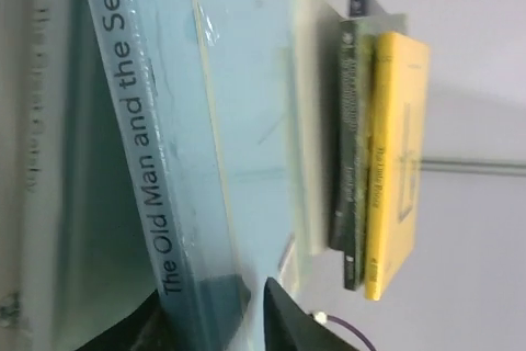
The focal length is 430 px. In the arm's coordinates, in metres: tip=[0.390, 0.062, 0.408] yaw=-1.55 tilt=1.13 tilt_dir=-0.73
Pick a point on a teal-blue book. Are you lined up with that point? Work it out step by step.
Teal-blue book: pixel (195, 34)
Going straight down, the gripper lands at: (217, 277)
Gap right in the picture: about -0.016 m
Gap up in the picture: about 0.076 m
Picture right, in the arm's axes = (cos(yaw), sin(yaw)) = (cos(-1.55), sin(-1.55)) = (0.021, -1.000)
Picture up, in the arm's axes = (-sin(yaw), cos(yaw)) = (1.000, 0.021)
Move = gap right * picture right + gap up * picture up = -0.016 * (0.021, -1.000) + 0.076 * (1.000, 0.021) = (0.076, 0.018) m
Target = tip + move = (0.390, 0.062) + (0.076, 0.018) = (0.466, 0.080) m
Distance to move = sqrt(0.076^2 + 0.018^2) = 0.078 m
Lined up (within 0.02 m)? 0.078 >= 0.02, so no
